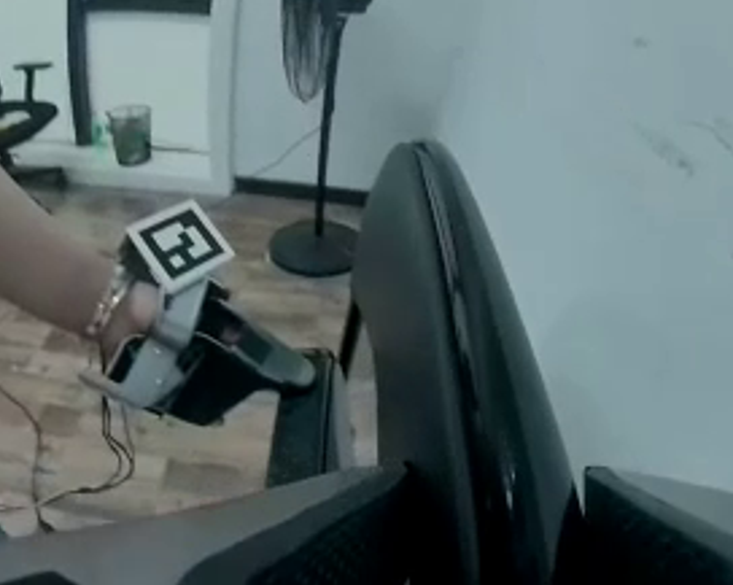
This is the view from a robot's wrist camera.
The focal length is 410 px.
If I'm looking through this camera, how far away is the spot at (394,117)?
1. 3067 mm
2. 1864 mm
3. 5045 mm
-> 2
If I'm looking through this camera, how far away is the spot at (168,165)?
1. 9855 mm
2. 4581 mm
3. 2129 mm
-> 3
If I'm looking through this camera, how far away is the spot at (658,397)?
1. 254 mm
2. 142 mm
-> 1
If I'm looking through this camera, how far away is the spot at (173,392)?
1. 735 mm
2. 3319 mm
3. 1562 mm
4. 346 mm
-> 4
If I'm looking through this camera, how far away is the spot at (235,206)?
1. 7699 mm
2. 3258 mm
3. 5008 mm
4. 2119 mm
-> 4
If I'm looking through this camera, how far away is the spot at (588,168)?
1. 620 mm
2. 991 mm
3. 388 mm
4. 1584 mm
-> 3
